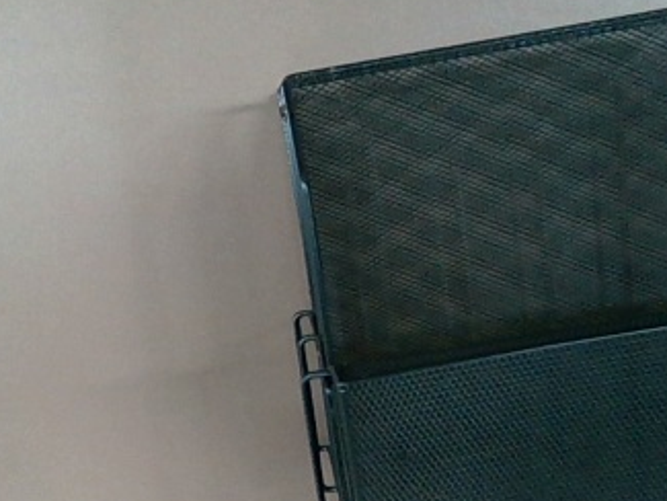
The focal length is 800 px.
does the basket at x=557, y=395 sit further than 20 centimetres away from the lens yes
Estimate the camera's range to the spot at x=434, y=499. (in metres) It's about 0.514 metres away.
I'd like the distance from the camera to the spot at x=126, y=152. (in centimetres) Approximately 47.0 centimetres.
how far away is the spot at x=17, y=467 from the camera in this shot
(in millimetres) About 483 millimetres.
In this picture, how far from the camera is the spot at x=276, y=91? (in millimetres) The depth is 478 millimetres.
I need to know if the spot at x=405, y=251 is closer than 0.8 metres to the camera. yes
